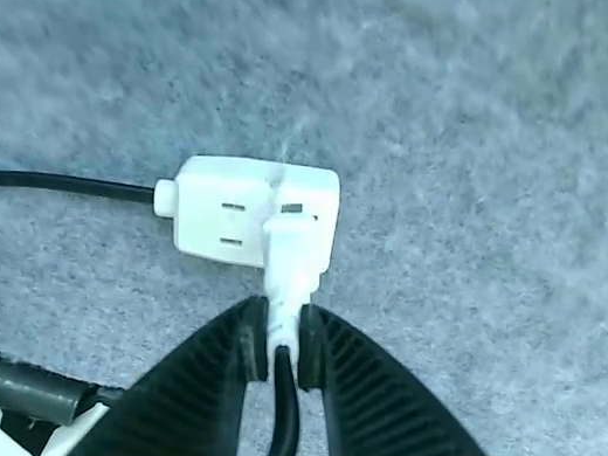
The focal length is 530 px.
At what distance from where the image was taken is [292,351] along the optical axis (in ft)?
0.41

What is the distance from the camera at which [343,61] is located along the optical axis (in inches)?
5.95

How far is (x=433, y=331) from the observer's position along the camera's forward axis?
193 millimetres

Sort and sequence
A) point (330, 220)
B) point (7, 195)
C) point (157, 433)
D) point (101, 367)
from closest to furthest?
point (157, 433)
point (330, 220)
point (7, 195)
point (101, 367)

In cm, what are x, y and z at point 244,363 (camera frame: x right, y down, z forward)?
(-1.3, 2.9, 11.3)

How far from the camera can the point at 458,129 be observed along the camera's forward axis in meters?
0.16

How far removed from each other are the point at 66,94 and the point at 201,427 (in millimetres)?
115

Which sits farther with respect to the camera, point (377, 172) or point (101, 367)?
point (101, 367)

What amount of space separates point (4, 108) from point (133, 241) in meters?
0.06

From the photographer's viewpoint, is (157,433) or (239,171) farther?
(239,171)

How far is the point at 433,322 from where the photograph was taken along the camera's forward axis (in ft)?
0.63

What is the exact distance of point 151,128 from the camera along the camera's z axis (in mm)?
164

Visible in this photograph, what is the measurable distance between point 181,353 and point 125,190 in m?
0.08

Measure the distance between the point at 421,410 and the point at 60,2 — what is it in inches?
5.56

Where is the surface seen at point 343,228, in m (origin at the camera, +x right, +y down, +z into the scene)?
(0.013, 0.000, 0.175)

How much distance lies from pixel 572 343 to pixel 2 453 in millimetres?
213

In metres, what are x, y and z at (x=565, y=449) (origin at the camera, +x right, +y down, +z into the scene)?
(0.111, 0.094, 0.221)

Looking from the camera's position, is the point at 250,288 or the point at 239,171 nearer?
the point at 239,171

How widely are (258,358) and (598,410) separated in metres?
0.17

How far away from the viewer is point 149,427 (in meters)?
0.09

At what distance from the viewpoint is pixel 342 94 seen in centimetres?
15.5

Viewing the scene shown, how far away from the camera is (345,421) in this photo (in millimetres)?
94

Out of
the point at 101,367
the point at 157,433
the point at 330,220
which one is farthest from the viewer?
the point at 101,367
